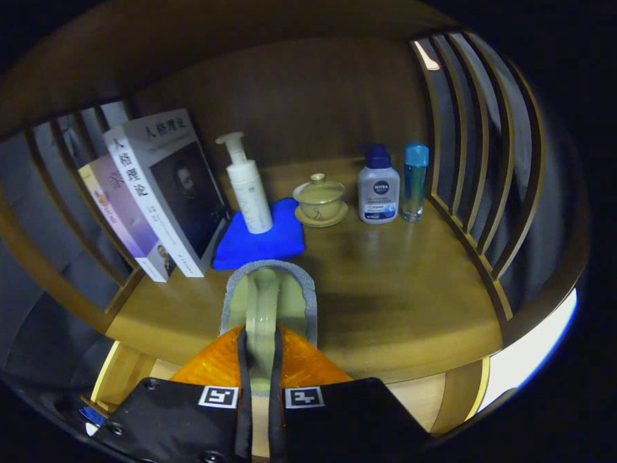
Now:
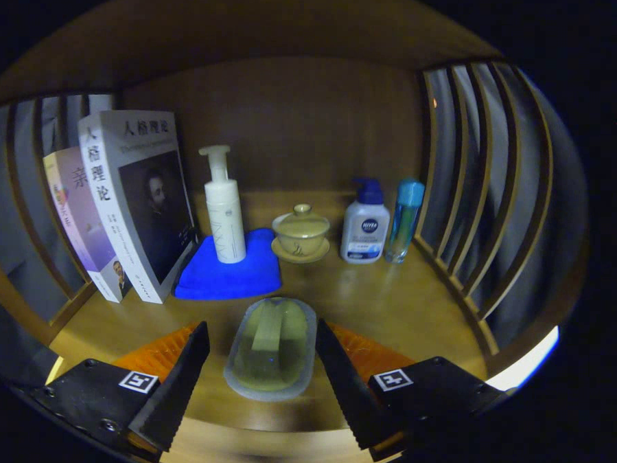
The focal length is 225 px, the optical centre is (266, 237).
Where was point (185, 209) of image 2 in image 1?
[213, 191]
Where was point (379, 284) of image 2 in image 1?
[400, 243]
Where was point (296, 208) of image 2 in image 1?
[312, 177]
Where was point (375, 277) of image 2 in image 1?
[395, 235]
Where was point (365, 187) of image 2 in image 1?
[372, 153]
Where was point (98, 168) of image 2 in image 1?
[132, 171]
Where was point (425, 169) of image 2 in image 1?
[431, 127]
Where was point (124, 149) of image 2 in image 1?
[151, 150]
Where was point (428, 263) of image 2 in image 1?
[445, 220]
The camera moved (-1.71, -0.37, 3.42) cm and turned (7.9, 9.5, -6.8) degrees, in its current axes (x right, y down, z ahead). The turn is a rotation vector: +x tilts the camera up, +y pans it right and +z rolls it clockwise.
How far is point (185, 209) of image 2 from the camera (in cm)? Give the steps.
Match in image 1: (213, 191)
Lens distortion: too large to triangulate
Depth: about 33.6 cm
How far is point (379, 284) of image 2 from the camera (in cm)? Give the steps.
Match in image 1: (400, 243)
Lens distortion: too large to triangulate
Depth: about 25.9 cm
